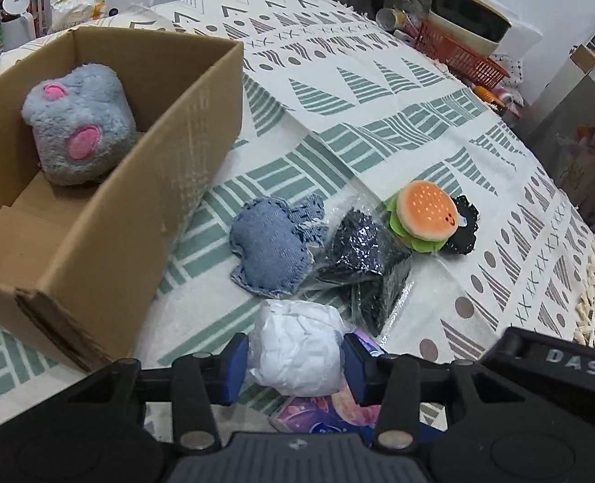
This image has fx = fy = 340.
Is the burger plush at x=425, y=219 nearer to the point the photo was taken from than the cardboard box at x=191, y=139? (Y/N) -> N
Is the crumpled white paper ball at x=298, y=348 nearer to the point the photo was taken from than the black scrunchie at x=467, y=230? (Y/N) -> Y
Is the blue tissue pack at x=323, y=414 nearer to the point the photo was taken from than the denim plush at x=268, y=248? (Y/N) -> Y
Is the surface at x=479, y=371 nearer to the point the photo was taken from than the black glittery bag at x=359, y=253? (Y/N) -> Y
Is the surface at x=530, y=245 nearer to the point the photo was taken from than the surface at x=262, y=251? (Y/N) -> N
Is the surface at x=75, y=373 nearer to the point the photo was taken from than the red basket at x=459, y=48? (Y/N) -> Y
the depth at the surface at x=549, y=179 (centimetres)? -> 41.9
